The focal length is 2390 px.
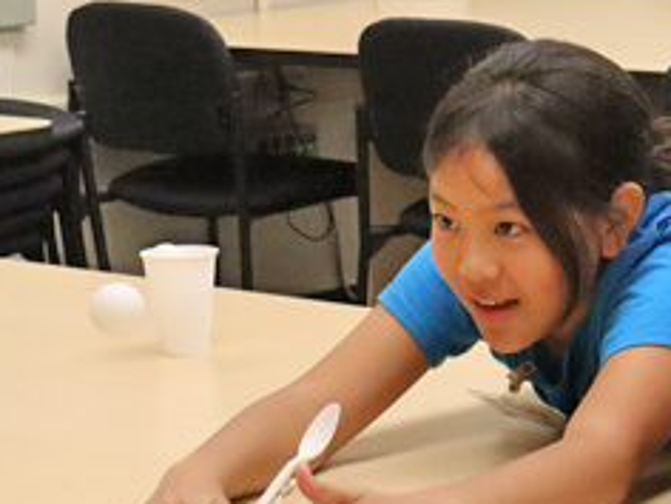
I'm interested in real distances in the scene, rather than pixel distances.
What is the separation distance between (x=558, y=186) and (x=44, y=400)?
53 centimetres

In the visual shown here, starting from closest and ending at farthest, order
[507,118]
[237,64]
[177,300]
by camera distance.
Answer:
[507,118]
[177,300]
[237,64]

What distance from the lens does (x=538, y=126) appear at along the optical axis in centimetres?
178

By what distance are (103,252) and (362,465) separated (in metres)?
2.90

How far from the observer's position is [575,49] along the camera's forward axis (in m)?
1.89

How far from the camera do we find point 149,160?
18.2 feet

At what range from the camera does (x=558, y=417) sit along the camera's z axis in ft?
6.27

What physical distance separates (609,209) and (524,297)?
10 cm

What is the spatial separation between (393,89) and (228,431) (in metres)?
2.65

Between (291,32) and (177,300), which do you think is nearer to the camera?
(177,300)

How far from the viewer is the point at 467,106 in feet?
5.97

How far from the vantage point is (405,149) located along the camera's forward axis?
14.5ft

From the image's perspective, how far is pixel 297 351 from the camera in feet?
7.28

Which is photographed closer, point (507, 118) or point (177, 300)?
point (507, 118)

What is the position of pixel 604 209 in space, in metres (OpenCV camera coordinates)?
(0.20, -0.03, 1.82)

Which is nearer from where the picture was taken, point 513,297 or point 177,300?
point 513,297

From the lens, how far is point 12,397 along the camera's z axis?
2074mm

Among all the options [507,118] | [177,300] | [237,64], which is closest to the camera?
[507,118]

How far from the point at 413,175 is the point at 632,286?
2.66m

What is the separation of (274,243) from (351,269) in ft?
0.76

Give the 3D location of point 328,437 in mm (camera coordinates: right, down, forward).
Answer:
(-5, 137, 1766)

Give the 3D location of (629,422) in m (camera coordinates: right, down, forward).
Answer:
(0.21, 0.12, 1.70)

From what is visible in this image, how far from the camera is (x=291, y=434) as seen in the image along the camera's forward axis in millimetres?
1829
